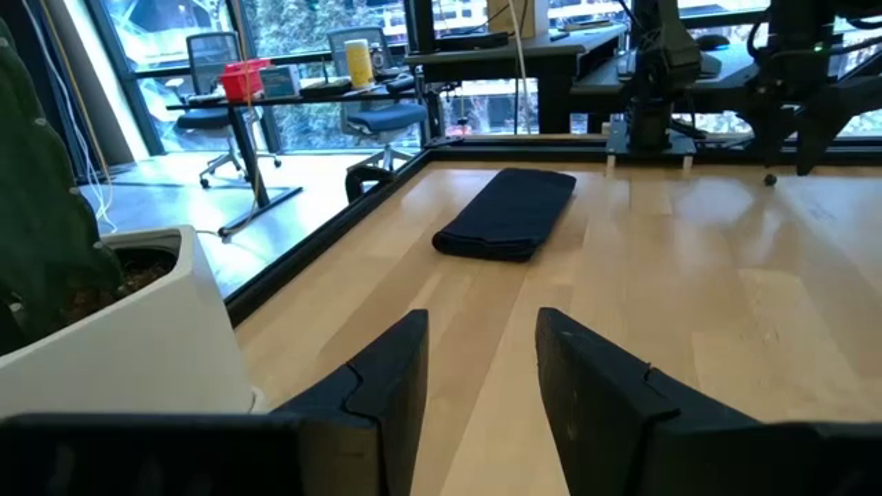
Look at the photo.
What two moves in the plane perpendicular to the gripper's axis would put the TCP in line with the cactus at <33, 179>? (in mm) To line the gripper up with the cactus at <33, 179> in its own frame, it should move 180 millimetres to the left and 22 millimetres up.
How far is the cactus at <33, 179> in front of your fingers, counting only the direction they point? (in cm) For the fingertips to be even with the cactus at <33, 179>, the arm must advance 8.4 centimetres.
